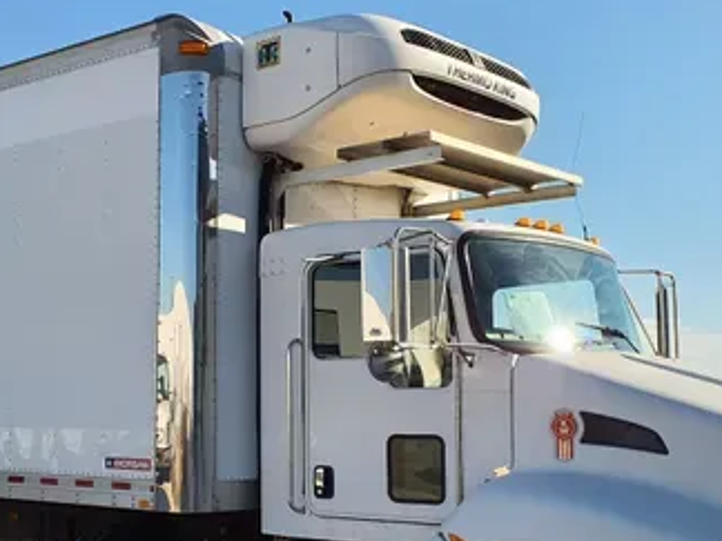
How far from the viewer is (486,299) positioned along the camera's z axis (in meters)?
5.66

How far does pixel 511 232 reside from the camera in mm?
5995

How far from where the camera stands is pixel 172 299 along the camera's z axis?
20.7 feet

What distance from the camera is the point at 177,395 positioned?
20.5ft

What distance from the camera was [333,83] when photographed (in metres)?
6.40

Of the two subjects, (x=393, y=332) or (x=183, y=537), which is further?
(x=183, y=537)

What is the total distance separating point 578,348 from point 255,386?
6.01 ft

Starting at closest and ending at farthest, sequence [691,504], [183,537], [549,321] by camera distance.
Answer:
[691,504]
[549,321]
[183,537]

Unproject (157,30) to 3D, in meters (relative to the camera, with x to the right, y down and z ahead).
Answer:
(-1.14, -1.34, 6.58)

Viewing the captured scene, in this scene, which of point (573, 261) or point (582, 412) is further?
point (573, 261)

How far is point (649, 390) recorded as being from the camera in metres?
5.12

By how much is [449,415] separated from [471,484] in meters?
0.35

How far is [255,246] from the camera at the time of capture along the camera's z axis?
660cm

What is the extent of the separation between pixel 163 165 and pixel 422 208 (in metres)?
1.67

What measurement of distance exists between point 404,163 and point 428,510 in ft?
6.04

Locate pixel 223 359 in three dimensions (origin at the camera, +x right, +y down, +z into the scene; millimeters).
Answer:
(-756, 490, 6407)

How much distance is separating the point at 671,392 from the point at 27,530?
442cm

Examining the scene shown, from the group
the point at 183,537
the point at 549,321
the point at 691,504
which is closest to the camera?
the point at 691,504

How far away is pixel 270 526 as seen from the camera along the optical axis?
6304 millimetres

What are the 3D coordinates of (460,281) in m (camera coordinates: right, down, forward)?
(0.46, 0.06, 5.63)

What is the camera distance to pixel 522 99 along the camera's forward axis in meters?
7.25

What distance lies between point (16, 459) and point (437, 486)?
285cm

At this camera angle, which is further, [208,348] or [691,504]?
[208,348]
